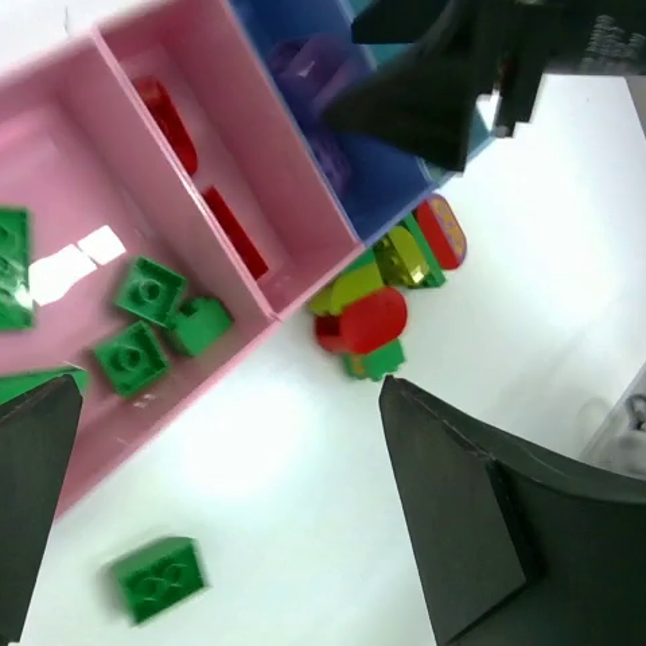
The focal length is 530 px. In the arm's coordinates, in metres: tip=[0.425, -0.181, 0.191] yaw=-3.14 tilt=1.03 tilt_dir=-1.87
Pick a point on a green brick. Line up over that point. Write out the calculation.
Green brick: at (131, 357)
Where the gripper would land: (114, 381)
Error right in the image: about 0.010 m
Error up in the image: about 0.014 m
Image right, in the arm's axes = (cos(yaw), sin(yaw)) = (cos(-3.14), sin(-3.14)) = (-1.000, -0.002)
Image up, in the arm's axes = (-sin(yaw), cos(yaw)) = (0.002, -1.000)
Move = error right * image right + error up * image up = 0.010 * (-1.000, -0.002) + 0.014 * (0.002, -1.000) = (-0.010, -0.014) m
New position = tip + move = (0.425, -0.181) + (-0.010, -0.014) = (0.415, -0.195) m
Length of the move = sqrt((-0.010)^2 + (-0.014)^2) = 0.017 m
Lined up already (within 0.02 m)? 0.017 < 0.02, so yes
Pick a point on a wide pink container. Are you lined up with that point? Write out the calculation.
Wide pink container: at (59, 140)
Where the gripper would land: (114, 381)
Error right in the image: about -0.031 m
Error up in the image: about 0.135 m
Image right, in the arm's axes = (cos(yaw), sin(yaw)) = (cos(-3.14), sin(-3.14)) = (-1.000, -0.002)
Image up, in the arm's axes = (-sin(yaw), cos(yaw)) = (0.002, -1.000)
Move = error right * image right + error up * image up = -0.031 * (-1.000, -0.002) + 0.135 * (0.002, -1.000) = (0.031, -0.135) m
New position = tip + move = (0.425, -0.181) + (0.031, -0.135) = (0.456, -0.316) m
Length of the move = sqrt(0.031^2 + (-0.135)^2) = 0.139 m
Lined up (within 0.02 m)? 0.139 >= 0.02, so no
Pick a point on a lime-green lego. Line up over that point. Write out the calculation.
Lime-green lego: at (202, 319)
Where the gripper would land: (114, 381)
Error right in the image: about 0.048 m
Error up in the image: about 0.035 m
Image right, in the arm's axes = (cos(yaw), sin(yaw)) = (cos(-3.14), sin(-3.14)) = (-1.000, -0.002)
Image up, in the arm's axes = (-sin(yaw), cos(yaw)) = (0.002, -1.000)
Move = error right * image right + error up * image up = 0.048 * (-1.000, -0.002) + 0.035 * (0.002, -1.000) = (-0.048, -0.035) m
New position = tip + move = (0.425, -0.181) + (-0.048, -0.035) = (0.377, -0.216) m
Length of the move = sqrt((-0.048)^2 + (-0.035)^2) = 0.059 m
Lined up already (within 0.02 m)? 0.059 >= 0.02, so no
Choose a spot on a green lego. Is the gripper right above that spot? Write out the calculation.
Green lego: at (155, 578)
Where the gripper would land: (114, 381)
Error right in the image: about 0.027 m
Error up in the image: about -0.113 m
Image right, in the arm's axes = (cos(yaw), sin(yaw)) = (cos(-3.14), sin(-3.14)) = (-1.000, -0.002)
Image up, in the arm's axes = (-sin(yaw), cos(yaw)) = (0.002, -1.000)
Move = error right * image right + error up * image up = 0.027 * (-1.000, -0.002) + (-0.113) * (0.002, -1.000) = (-0.027, 0.113) m
New position = tip + move = (0.425, -0.181) + (-0.027, 0.113) = (0.398, -0.068) m
Length of the move = sqrt((-0.027)^2 + 0.113^2) = 0.116 m
Lined up (within 0.02 m)? 0.116 >= 0.02, so no
